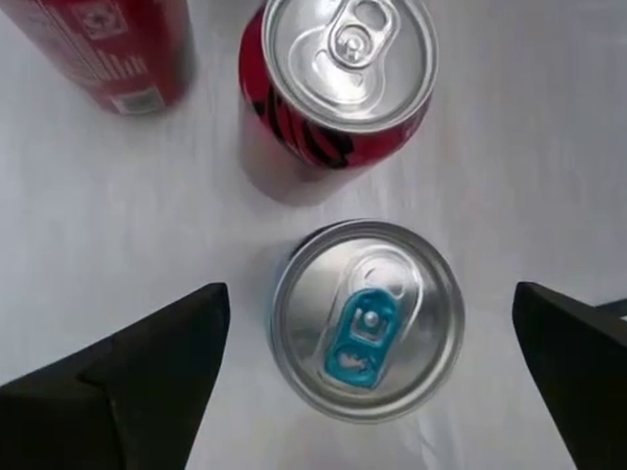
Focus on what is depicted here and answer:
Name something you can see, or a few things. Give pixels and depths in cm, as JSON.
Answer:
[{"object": "blue-tabbed can", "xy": [367, 320], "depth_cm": 11.5}]

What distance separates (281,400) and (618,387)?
0.20 metres

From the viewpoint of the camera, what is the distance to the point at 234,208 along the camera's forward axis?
247 millimetres

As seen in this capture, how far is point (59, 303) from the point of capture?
230 mm

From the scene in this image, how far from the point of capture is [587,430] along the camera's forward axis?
80 millimetres

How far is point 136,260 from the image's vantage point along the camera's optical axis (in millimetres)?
237

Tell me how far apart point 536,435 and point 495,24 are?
27.5cm

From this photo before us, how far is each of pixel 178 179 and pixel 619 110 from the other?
30.8cm

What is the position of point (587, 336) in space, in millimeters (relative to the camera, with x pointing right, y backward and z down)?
(55, -81, 20)

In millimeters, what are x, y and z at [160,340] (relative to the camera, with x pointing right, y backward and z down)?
(-26, -74, 18)

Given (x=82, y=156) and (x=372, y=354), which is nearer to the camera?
(x=372, y=354)

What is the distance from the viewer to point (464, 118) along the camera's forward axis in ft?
0.90

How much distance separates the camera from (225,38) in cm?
25.4

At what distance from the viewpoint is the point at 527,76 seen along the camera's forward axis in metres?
0.28

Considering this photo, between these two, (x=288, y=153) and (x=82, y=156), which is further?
(x=82, y=156)

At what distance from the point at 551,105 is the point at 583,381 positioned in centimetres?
26.1

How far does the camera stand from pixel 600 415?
7.8 centimetres

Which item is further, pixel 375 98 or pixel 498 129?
pixel 498 129
